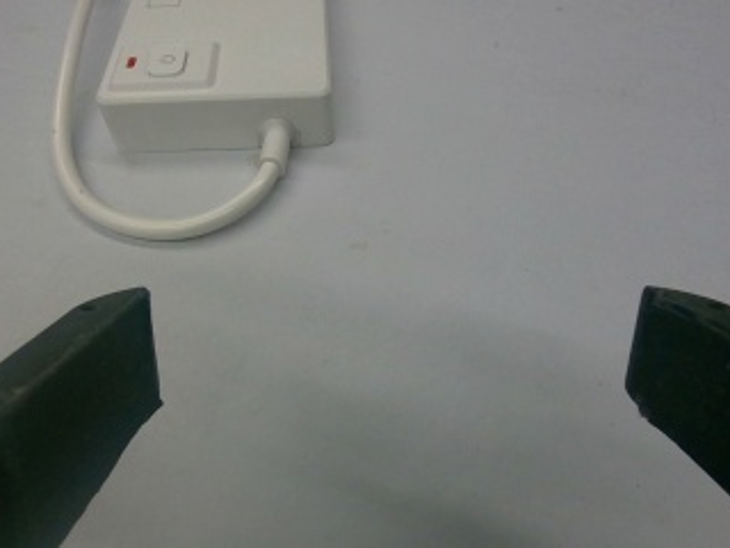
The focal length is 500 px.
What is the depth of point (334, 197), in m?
0.184
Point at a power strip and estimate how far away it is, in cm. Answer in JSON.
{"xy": [217, 62], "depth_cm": 18.9}
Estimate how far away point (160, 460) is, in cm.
13.2
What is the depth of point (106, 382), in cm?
7.4
